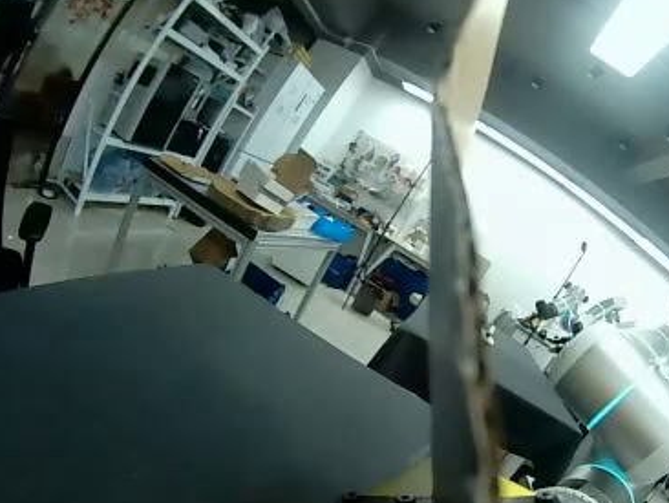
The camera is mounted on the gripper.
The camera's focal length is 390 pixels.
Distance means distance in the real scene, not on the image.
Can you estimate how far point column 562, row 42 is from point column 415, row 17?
~1.85m

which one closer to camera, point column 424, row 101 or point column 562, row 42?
point column 562, row 42

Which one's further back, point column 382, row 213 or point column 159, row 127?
point column 382, row 213

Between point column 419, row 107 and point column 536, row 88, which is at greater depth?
point column 419, row 107

